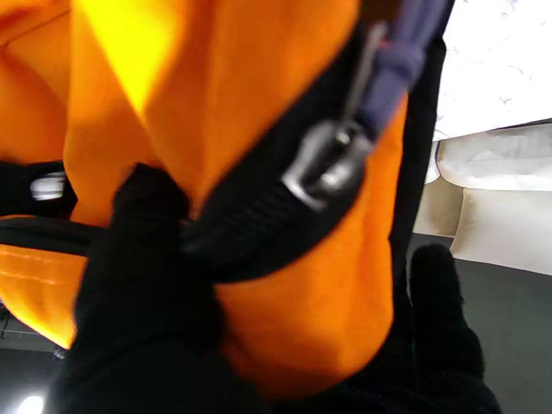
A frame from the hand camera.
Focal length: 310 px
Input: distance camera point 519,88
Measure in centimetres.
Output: about 30.8 cm
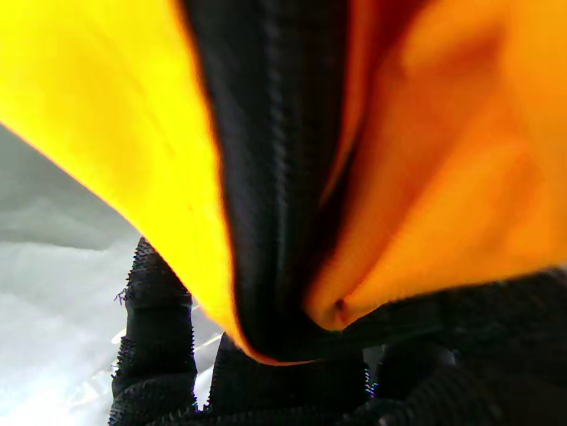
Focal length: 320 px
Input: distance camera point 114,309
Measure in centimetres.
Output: about 57.0 cm
